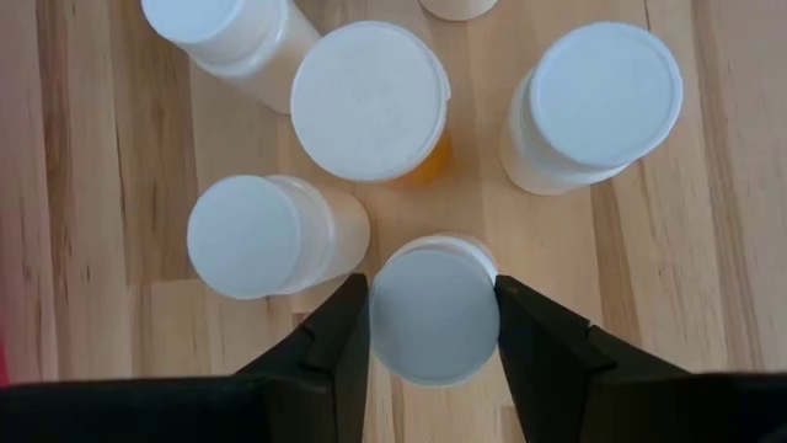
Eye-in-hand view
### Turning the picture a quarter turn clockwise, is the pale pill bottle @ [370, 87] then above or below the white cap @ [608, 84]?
above

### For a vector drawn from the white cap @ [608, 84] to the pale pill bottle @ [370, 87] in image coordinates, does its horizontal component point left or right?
left

